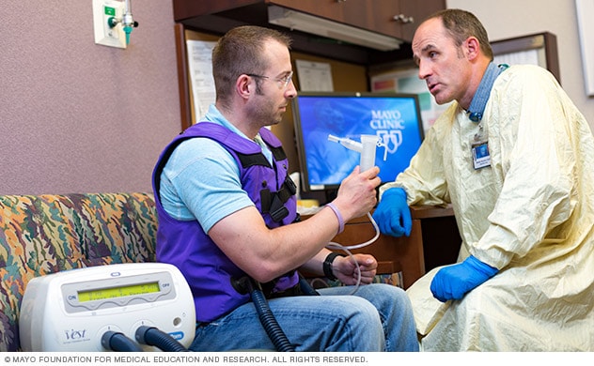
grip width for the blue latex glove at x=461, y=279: 0.10m
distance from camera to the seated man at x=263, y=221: 3.27m
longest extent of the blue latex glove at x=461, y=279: 0.22m
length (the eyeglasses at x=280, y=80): 0.15m
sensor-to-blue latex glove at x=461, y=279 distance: 3.62m
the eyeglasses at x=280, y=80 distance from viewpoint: 3.59m
